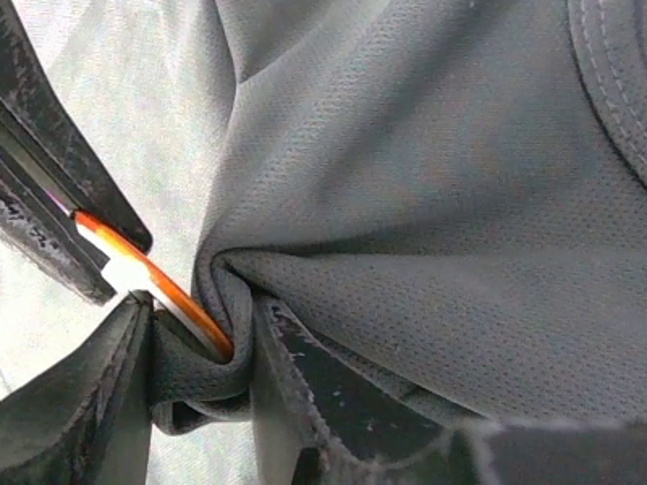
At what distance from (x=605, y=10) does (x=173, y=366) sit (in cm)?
11.5

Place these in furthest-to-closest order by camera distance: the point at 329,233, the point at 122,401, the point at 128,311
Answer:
the point at 329,233
the point at 128,311
the point at 122,401

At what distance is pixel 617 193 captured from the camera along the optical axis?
16.0 centimetres

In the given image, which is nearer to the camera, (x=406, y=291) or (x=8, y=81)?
(x=8, y=81)

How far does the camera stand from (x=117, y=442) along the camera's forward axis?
0.269 ft

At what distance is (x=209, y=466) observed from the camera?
0.847ft

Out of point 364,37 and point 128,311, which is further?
point 364,37

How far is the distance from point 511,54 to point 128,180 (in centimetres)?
15.3

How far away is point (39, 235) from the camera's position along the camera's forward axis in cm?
11.8

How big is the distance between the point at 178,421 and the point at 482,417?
0.06 metres

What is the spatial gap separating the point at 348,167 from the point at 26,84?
0.07 metres

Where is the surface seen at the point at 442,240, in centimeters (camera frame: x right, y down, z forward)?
(2.5, -0.1, 15.8)

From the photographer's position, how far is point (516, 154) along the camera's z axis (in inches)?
6.31

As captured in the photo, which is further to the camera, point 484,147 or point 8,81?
point 484,147

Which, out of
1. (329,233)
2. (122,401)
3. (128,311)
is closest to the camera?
(122,401)

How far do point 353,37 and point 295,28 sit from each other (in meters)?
0.04

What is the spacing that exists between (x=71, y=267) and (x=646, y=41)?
0.13m

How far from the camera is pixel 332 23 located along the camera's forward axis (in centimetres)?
18.3

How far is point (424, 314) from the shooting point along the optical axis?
13.6 cm

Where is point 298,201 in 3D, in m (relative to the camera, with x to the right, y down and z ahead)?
(-0.006, -0.008, 0.143)

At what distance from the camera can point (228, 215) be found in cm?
13.8

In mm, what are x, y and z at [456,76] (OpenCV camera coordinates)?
(29, -37, 159)

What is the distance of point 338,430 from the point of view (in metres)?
0.08
